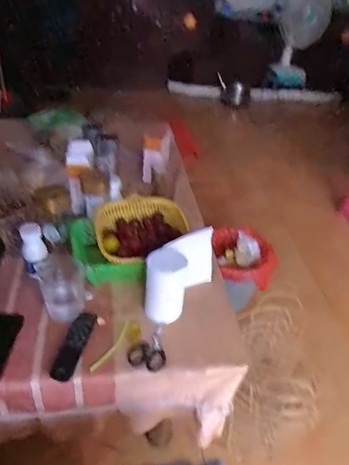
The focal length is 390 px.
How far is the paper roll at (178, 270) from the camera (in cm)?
76.6
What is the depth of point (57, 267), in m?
0.725
